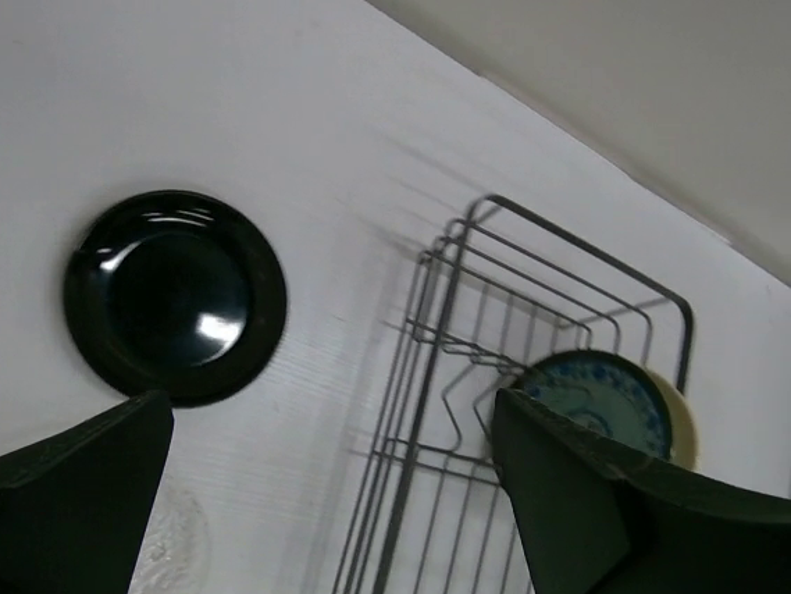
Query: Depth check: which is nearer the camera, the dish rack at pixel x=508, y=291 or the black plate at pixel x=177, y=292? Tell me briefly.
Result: the black plate
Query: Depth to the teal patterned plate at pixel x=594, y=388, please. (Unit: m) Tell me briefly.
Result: 0.455 metres or so.
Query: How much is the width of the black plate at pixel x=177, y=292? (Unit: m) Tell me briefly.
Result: I'd put it at 0.147 metres.
